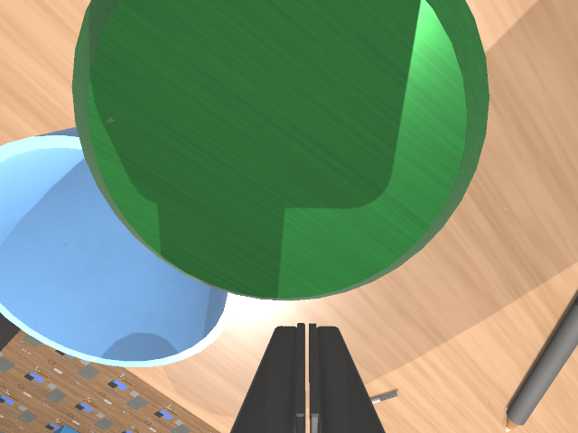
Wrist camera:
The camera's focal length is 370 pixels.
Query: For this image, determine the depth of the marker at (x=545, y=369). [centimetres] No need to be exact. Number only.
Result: 23
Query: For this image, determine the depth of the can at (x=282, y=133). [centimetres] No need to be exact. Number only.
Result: 4
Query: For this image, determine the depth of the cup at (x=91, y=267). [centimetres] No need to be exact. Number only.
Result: 14
